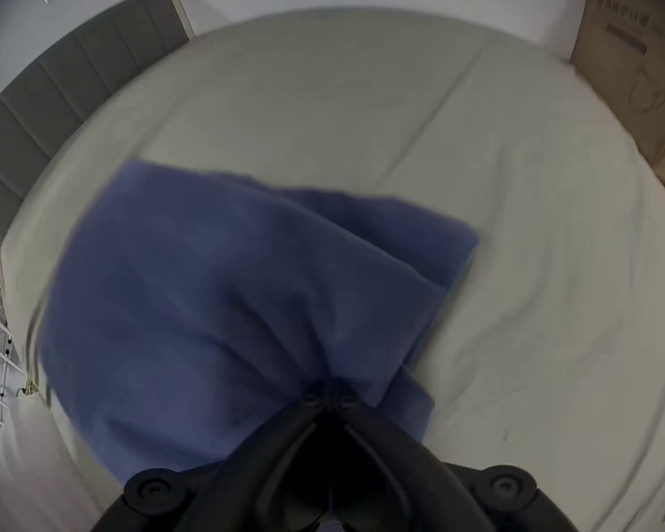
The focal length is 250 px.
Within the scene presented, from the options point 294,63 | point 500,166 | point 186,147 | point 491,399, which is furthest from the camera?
point 294,63

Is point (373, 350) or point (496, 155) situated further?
point (496, 155)

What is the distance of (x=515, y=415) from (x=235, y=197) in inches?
8.32

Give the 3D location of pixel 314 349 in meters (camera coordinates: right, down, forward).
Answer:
(-0.009, 0.041, 0.120)

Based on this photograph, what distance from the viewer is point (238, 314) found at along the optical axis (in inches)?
5.06

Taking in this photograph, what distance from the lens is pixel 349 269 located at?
5.15 inches

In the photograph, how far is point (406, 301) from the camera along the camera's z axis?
121 mm

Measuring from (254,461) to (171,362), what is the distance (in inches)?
4.33

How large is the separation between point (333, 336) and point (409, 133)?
16.6 cm

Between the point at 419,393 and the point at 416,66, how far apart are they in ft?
1.146

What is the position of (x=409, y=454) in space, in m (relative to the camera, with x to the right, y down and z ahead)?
(0.021, 0.050, 0.054)

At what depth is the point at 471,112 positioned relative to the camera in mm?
195

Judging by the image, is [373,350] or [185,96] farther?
[185,96]

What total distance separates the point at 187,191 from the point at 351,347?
6.51 inches

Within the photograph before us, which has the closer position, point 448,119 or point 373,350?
point 373,350

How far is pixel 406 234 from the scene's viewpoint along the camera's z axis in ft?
0.459

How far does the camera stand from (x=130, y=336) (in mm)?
137

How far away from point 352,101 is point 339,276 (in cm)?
18.0

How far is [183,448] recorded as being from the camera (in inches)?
4.31

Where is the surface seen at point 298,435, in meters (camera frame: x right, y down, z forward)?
(-0.010, 0.052, 0.066)

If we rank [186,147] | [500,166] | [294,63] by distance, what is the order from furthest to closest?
[294,63]
[186,147]
[500,166]

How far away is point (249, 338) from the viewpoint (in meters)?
0.123

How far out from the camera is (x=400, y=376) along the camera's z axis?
0.366 ft
